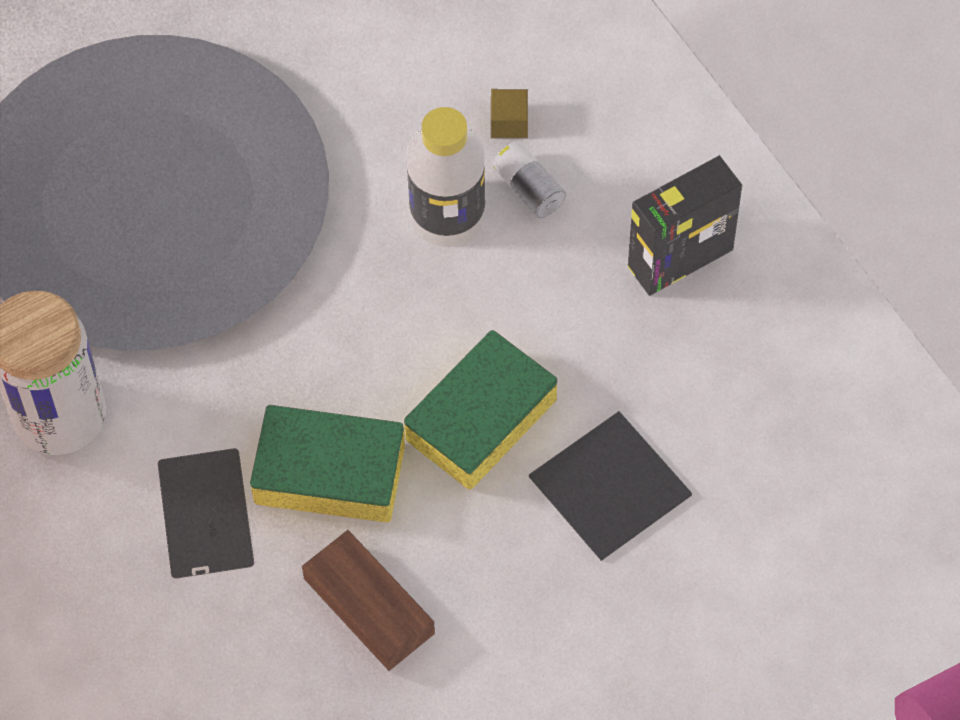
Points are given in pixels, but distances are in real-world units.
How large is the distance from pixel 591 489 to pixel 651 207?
7.39 inches

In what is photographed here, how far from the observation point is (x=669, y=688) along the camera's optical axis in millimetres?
1774

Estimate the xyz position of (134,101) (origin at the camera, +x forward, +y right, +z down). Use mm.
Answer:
(1974, -242, -181)

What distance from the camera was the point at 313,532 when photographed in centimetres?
182.6

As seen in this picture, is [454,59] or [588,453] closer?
[588,453]

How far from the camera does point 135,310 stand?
1892 mm

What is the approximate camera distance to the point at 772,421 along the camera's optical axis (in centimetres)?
186.0

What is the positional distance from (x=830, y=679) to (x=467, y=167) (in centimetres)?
40.7

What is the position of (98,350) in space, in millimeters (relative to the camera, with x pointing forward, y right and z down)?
(1890, -256, -6)

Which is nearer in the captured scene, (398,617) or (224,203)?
(398,617)

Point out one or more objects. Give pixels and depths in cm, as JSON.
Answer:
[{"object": "sponge", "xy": [328, 463], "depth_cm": 181.4}, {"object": "plate", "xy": [157, 188], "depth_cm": 194.3}]

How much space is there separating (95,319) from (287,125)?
196 mm

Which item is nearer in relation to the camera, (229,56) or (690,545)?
(690,545)

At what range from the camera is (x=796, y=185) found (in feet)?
6.378

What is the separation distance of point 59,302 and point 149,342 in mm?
116

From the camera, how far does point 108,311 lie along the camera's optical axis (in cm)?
189.1

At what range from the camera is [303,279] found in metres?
1.913

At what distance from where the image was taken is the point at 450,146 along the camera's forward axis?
1.831 meters
